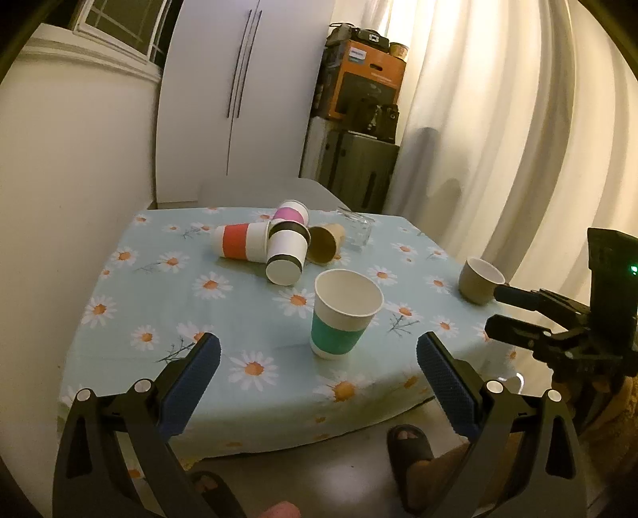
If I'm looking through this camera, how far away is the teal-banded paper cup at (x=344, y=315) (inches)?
8.8 in.
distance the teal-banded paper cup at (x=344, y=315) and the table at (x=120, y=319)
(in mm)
290 mm.
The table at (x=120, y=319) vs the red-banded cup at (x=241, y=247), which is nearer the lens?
The table.
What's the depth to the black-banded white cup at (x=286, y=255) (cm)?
35.3 cm.
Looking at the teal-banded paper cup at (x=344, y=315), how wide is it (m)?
0.062 m.
